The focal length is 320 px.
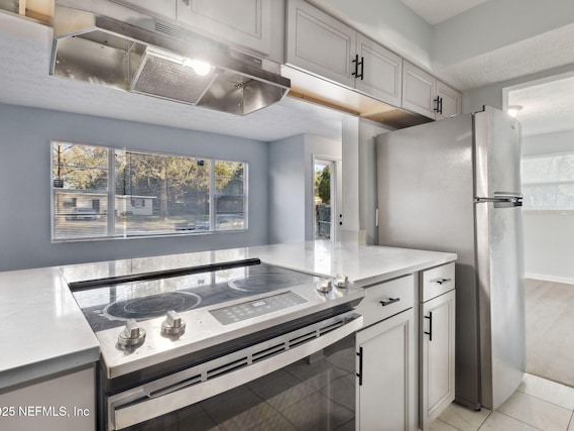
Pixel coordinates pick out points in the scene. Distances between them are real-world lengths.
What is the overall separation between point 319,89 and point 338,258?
95cm

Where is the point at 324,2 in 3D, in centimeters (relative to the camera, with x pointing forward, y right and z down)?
(150, 18, -101)

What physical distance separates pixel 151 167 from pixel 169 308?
4.61 metres

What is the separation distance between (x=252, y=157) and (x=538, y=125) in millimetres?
4631

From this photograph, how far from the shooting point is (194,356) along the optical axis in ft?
2.32

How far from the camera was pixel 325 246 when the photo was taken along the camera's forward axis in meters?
2.17

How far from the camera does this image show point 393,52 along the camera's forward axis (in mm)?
1957

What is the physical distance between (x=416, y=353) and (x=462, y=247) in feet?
2.35

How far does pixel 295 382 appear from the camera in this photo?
93 centimetres

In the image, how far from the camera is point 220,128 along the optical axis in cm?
521

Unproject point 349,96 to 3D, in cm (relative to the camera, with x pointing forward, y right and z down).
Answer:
(188, 38, -71)

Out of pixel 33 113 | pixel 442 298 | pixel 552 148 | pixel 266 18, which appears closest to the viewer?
pixel 266 18

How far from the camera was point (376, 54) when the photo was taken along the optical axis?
185cm

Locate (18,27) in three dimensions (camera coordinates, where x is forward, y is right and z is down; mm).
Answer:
(1191, -967, -678)

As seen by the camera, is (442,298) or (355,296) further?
(442,298)

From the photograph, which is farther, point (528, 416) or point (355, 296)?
point (528, 416)

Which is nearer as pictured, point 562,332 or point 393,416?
point 393,416

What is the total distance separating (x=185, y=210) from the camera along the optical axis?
537cm

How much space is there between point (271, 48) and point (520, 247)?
1995mm

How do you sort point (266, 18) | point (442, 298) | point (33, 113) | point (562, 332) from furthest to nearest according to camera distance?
point (33, 113) → point (562, 332) → point (442, 298) → point (266, 18)

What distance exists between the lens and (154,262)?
153 centimetres

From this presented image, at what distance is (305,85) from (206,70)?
1.96 feet

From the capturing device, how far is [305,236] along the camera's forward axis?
17.9 ft
